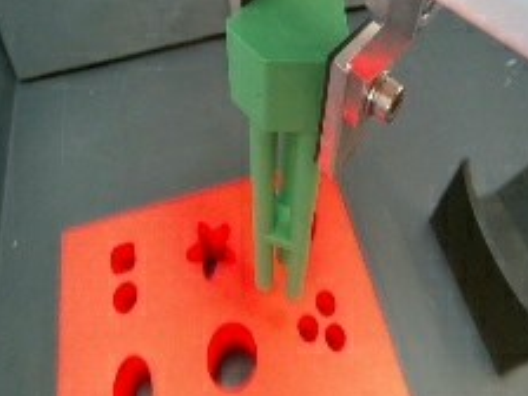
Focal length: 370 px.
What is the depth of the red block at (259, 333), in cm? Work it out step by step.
True span ≈ 23.4 cm
Opposite edges: (60, 333), (387, 333)
Apparent span = 387 - 60 = 327 px
Depth = focal length × true span / apparent span = 370 × 23.4 / 327 = 26.5 cm
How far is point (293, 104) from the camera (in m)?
0.129
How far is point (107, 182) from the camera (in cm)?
37.2
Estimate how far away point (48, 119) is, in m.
0.406
